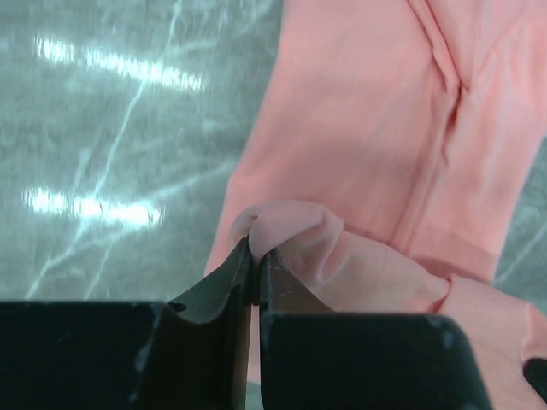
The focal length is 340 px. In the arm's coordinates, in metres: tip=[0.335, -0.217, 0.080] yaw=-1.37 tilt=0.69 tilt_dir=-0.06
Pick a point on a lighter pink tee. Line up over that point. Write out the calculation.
Lighter pink tee: pixel (382, 168)
Going straight down, the gripper lands at: (243, 215)
Error right in the image ≈ 0.090 m
Error up in the image ≈ 0.028 m
Image right, in the arm's axes = (cos(yaw), sin(yaw)) = (cos(-1.37), sin(-1.37)) = (0.199, -0.980)
Image up, in the arm's axes = (-sin(yaw), cos(yaw)) = (0.980, 0.199)
Move = error right × image right + error up × image up = 0.090 × (0.199, -0.980) + 0.028 × (0.980, 0.199) = (0.045, -0.083) m
New position = tip + move = (0.335, -0.217) + (0.045, -0.083) = (0.380, -0.300) m
Length of the move = √(0.045² + (-0.083)²) = 0.094 m
Lined up before moving (within 0.02 m)? 0.094 ≥ 0.02, so no
